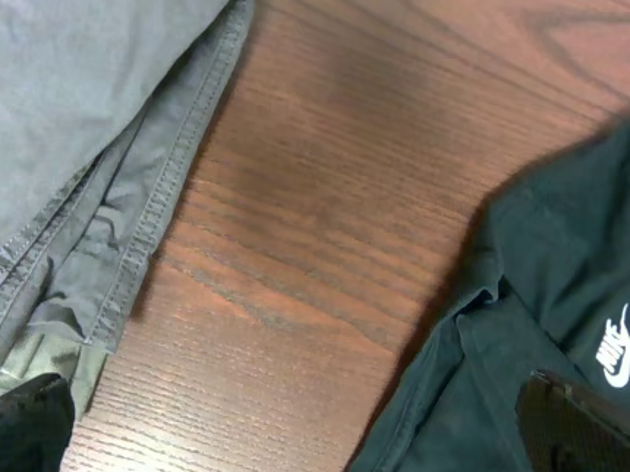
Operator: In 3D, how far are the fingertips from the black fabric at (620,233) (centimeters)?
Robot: about 28.9 cm
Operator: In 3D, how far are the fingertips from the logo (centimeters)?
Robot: about 27.6 cm
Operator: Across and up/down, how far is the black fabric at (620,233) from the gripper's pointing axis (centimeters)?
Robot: right by 20.3 cm / down by 6.1 cm
